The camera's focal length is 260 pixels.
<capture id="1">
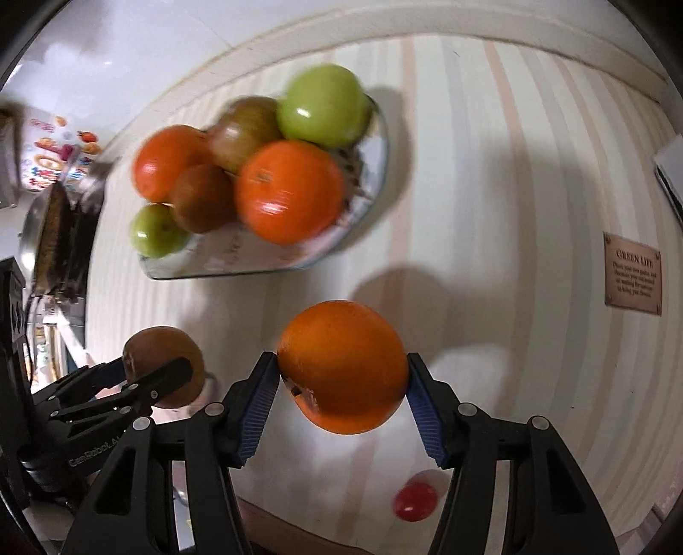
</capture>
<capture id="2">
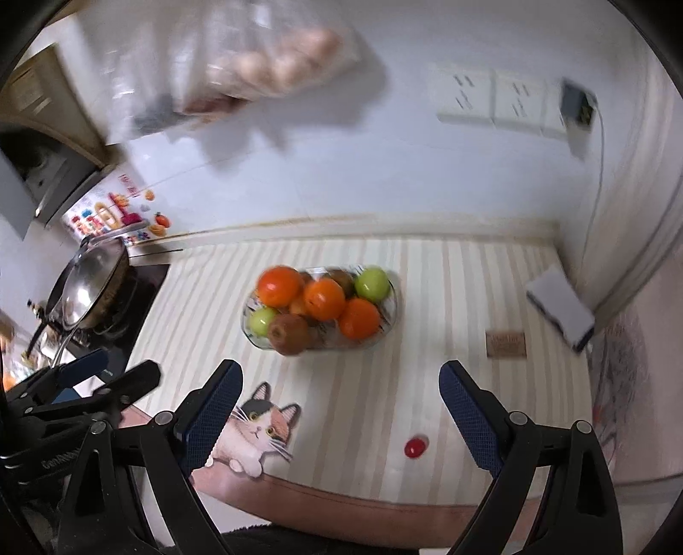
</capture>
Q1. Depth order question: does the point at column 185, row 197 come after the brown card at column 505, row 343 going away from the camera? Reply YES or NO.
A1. YES

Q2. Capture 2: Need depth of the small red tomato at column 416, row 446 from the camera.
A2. 298 mm

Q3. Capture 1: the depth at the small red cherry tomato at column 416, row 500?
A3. 119 mm

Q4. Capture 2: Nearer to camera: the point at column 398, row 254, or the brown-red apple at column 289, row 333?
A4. The brown-red apple at column 289, row 333

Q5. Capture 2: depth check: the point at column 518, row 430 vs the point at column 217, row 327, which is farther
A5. The point at column 217, row 327

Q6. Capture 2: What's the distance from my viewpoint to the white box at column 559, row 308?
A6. 347 mm

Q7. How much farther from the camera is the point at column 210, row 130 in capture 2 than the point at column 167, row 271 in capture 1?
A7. 174 mm

